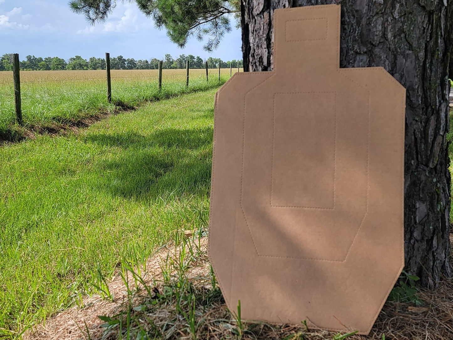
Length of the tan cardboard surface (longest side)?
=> ~75.5 cm
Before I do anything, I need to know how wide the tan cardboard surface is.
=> ~45.6 cm
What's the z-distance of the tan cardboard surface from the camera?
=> ~113.4 cm
